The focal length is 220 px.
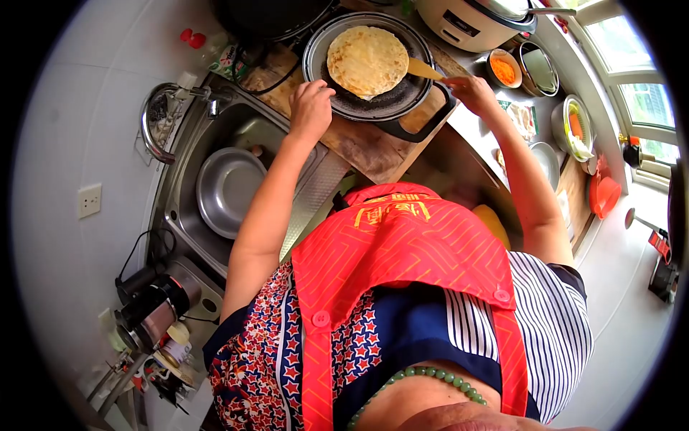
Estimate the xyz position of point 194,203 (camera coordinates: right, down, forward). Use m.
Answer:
(-0.614, -0.046, 0.718)

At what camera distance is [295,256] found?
0.262 meters

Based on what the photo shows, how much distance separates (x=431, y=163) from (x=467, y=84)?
105.5cm

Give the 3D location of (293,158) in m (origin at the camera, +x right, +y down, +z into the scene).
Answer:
(-0.095, -0.095, 0.355)

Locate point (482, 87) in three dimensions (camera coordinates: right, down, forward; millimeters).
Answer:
(248, -237, 307)

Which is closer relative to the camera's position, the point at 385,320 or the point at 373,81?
the point at 385,320

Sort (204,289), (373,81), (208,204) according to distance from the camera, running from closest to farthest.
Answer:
1. (373,81)
2. (204,289)
3. (208,204)

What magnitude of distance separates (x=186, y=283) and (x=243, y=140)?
22.06 inches

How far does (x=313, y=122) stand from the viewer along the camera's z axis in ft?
1.161

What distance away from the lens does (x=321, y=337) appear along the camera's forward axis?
0.549 feet

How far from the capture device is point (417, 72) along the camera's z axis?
410mm

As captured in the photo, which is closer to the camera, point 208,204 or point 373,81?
point 373,81

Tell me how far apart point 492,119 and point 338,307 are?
1.259 feet

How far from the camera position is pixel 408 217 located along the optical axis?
0.725 feet

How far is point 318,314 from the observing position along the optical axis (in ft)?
0.601

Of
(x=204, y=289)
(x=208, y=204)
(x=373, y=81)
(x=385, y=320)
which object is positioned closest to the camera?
(x=385, y=320)

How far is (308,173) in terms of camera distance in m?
0.567

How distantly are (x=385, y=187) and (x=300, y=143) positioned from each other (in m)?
0.197

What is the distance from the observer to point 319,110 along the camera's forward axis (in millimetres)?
356

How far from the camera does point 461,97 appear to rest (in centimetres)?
35.2

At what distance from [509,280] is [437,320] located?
0.293 feet

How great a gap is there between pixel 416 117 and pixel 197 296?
0.913 meters
